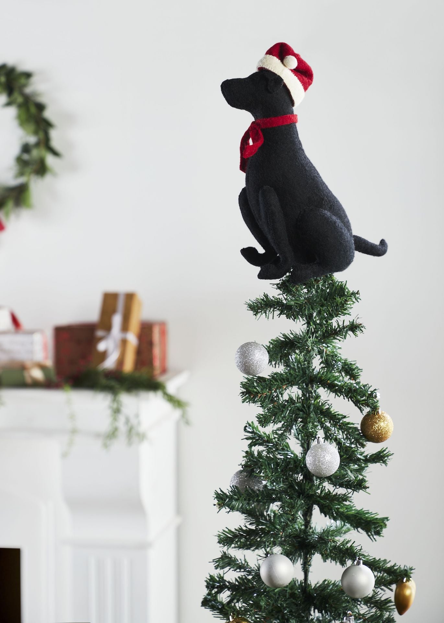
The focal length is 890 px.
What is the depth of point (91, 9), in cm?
204.4
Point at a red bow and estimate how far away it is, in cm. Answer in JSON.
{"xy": [259, 136], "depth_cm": 132.8}
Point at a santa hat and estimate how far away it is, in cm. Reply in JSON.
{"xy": [288, 69], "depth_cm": 133.1}
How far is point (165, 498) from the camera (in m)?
2.003
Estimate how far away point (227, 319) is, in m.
2.020
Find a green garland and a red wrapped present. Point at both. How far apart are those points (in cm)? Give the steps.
Green garland: at (115, 393), depth: about 187.3 cm
Red wrapped present: at (84, 341), depth: about 197.8 cm
Gap across the image: about 13.4 cm
Depth gap = 197.8 - 187.3 = 10.5 cm
Straight-line distance = sqrt(gap across the image^2 + depth gap^2) = sqrt(13.4^2 + 10.5^2) = 17.0 cm
